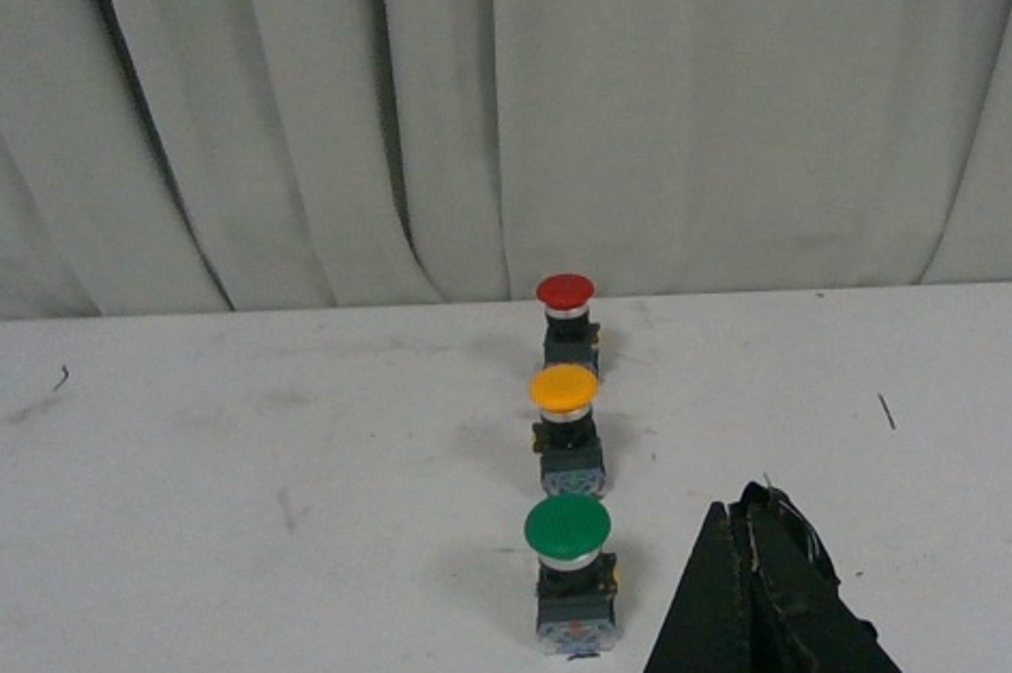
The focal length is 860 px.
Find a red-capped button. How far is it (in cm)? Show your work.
Location: (562, 290)
Endpoints: (537, 291), (592, 291)
Size in pixels = 592 - 537 = 55 px
Physical size ≈ 3.6 cm
Distance = focal length · physical size / size in pixels = 860 · 3.6 / 55 = 56.3 cm
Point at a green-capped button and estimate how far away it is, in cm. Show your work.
Location: (569, 526)
Endpoints: (526, 528), (609, 528)
Size in pixels = 609 - 526 = 83 px
Physical size ≈ 3.7 cm
Distance = focal length · physical size / size in pixels = 860 · 3.7 / 83 = 38.3 cm
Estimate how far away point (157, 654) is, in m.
0.41
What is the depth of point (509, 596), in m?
0.44
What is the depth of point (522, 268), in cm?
66.7
